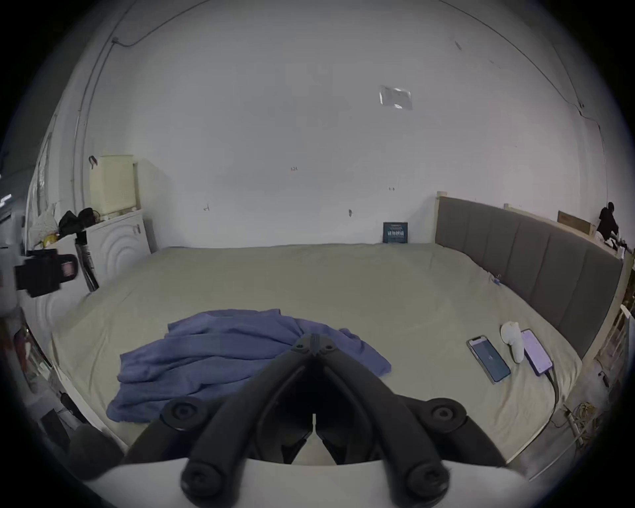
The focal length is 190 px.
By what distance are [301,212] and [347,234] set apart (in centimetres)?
32.1

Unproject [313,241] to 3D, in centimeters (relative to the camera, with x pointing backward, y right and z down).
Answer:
(-120.1, -2.7, -8.4)

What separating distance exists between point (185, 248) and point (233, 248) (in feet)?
1.457

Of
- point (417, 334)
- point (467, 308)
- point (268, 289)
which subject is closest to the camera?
point (417, 334)

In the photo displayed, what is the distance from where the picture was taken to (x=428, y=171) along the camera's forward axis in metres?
1.030

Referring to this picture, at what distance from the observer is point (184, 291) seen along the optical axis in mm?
598

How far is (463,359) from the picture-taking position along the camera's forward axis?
0.985 feet

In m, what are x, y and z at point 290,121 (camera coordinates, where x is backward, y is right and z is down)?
(-0.946, -0.166, -0.804)

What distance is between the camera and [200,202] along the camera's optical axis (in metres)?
1.118

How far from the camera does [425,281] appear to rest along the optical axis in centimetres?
62.8

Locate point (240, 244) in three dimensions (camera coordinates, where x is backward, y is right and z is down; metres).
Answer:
(-1.213, -0.522, -0.069)

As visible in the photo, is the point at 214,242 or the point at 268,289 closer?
the point at 268,289

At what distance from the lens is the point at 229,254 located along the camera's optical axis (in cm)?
101.1

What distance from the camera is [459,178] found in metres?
1.027

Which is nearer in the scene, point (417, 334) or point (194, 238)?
point (417, 334)

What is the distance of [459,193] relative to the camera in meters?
1.063

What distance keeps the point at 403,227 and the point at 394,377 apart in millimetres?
1043

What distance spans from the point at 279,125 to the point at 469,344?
1332 millimetres

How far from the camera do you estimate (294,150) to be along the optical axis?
3.325ft

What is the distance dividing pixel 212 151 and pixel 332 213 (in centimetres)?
90.4

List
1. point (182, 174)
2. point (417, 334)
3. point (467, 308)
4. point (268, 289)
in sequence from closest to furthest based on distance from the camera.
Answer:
point (417, 334), point (467, 308), point (268, 289), point (182, 174)

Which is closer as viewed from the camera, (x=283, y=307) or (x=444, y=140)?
(x=283, y=307)

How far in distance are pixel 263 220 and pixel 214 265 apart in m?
0.445
